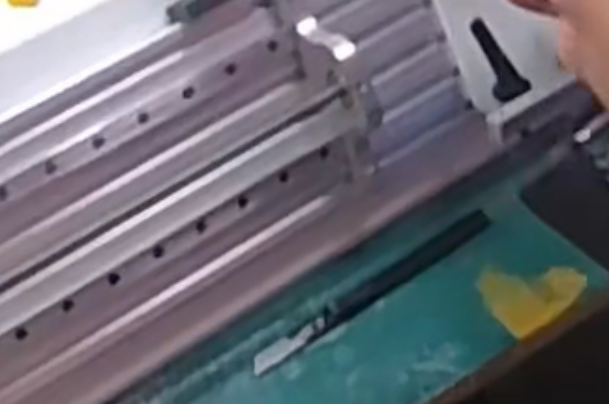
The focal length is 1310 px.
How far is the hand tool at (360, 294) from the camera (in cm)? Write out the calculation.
Opposite edges: (253, 368), (487, 214)
Real span across the line of sight ≈ 15.1 cm
Span in pixels = √((487 - 253)² + (368 - 214)²) = 280 px
Depth = focal length · real span / span in pixels = 1310 · 15.1 / 280 = 70.6 cm
